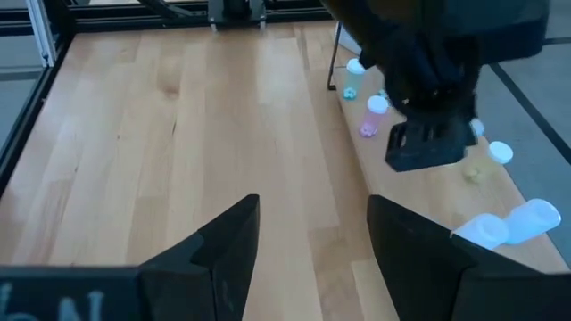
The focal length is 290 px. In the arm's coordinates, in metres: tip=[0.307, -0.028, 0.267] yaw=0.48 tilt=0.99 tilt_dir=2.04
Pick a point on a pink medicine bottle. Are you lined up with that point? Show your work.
Pink medicine bottle: at (377, 102)
Spot straight below the gripper: (290, 312)
Error right in the image ≈ 0.114 m
Error up in the image ≈ 0.228 m
Image right, in the arm's axes = (cos(yaw), sin(yaw)) = (cos(0.48), sin(0.48)) = (0.887, 0.462)
Image up, in the arm's axes = (-sin(yaw), cos(yaw)) = (-0.462, 0.887)
Move = error right · image right + error up · image up = 0.114 · (0.887, 0.462) + 0.228 · (-0.462, 0.887) = (-0.004, 0.255) m
Goal = tip + move = (0.307, -0.028) + (-0.004, 0.255) = (0.303, 0.227) m
Distance to move = √((-0.004)² + 0.255²) = 0.255 m
Lined up (within 0.02 m)? 0.255 ≥ 0.02, so no
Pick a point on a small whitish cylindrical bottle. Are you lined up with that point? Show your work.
Small whitish cylindrical bottle: at (533, 218)
Spot straight below the gripper: (290, 312)
Error right in the image ≈ 0.251 m
Error up in the image ≈ 0.072 m
Image right, in the arm's axes = (cos(yaw), sin(yaw)) = (cos(0.48), sin(0.48)) = (0.887, 0.462)
Image up, in the arm's axes = (-sin(yaw), cos(yaw)) = (-0.462, 0.887)
Move = error right · image right + error up · image up = 0.251 · (0.887, 0.462) + 0.072 · (-0.462, 0.887) = (0.189, 0.180) m
Goal = tip + move = (0.307, -0.028) + (0.189, 0.180) = (0.496, 0.152) m
Distance to move = √(0.189² + 0.180²) = 0.261 m
Lined up (within 0.02 m)? 0.261 ≥ 0.02, so no
